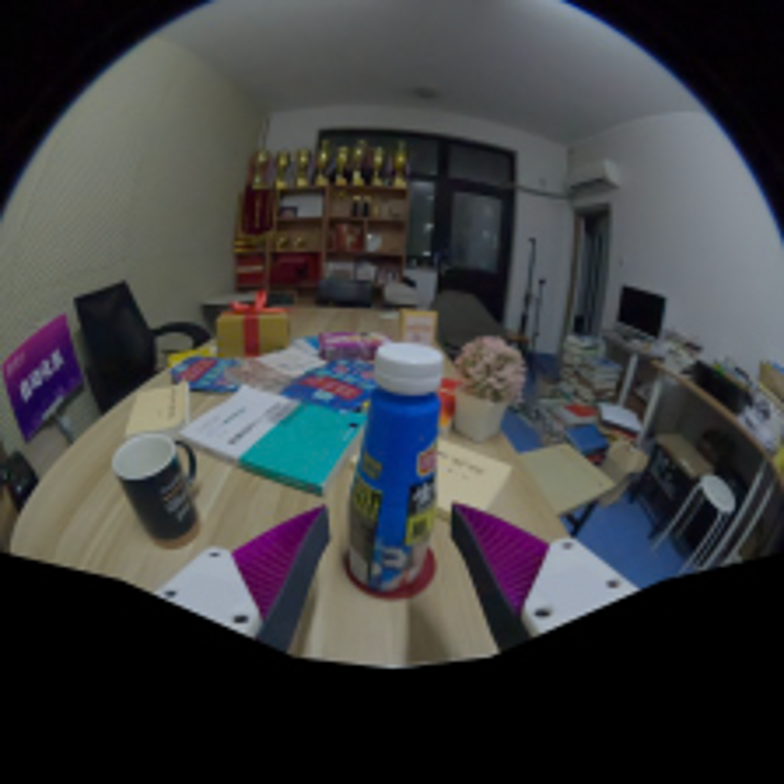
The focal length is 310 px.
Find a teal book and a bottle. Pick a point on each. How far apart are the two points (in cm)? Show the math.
Teal book: pixel (306, 446), depth ≈ 41.1 cm
Bottle: pixel (397, 463), depth ≈ 17.3 cm
Offset in the image plane ≈ 13.0 cm
Depth offset = 41.1 − 17.3 = 23.8 cm
Distance = √(offset in the image plane² + depth offset²) = √(13.0² + 23.8²) = 27.1 cm
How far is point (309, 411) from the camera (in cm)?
50.3
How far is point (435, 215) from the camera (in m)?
2.979
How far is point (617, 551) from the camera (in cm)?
102.8
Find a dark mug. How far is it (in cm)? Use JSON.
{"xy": [155, 484], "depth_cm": 20.0}
